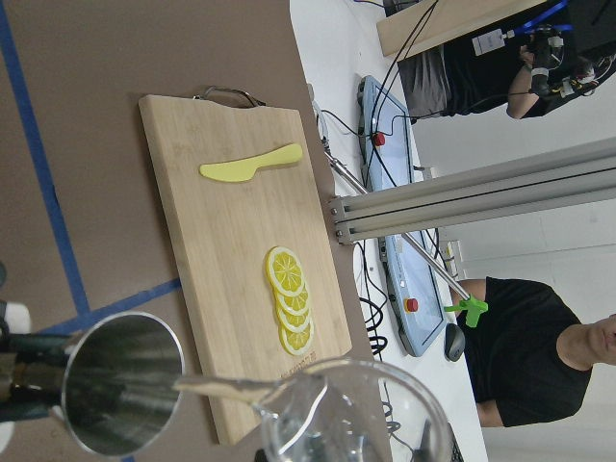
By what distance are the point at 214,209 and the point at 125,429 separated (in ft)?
0.958

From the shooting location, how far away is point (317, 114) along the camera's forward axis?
85.7 cm

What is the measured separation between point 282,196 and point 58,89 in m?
0.254

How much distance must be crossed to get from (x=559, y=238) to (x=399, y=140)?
155.0cm

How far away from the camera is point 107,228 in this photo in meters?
0.362

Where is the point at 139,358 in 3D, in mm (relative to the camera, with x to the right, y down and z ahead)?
(-68, 51, 177)

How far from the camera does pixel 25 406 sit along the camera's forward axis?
15.3cm

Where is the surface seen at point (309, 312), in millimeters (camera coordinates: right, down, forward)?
(0, 97, 523)

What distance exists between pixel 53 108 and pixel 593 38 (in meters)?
1.043

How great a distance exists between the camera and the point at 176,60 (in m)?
0.453

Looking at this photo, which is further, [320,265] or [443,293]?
[443,293]

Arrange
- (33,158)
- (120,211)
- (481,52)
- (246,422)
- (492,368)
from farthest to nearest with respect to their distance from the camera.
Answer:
(492,368) → (481,52) → (246,422) → (120,211) → (33,158)

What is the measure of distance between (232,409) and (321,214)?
0.272 metres

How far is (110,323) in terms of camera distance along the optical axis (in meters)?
0.158

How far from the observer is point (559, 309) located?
4.870 ft

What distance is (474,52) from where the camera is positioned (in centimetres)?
140.1

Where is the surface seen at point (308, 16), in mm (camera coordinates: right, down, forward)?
(-1, -427, 893)

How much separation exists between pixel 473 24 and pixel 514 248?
1.552 metres

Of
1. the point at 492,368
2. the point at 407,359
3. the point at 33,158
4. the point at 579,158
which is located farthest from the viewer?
the point at 492,368

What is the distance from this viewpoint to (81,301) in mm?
336

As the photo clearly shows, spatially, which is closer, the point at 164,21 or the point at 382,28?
the point at 164,21

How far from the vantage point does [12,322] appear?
16.1cm

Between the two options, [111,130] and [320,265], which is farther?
[320,265]
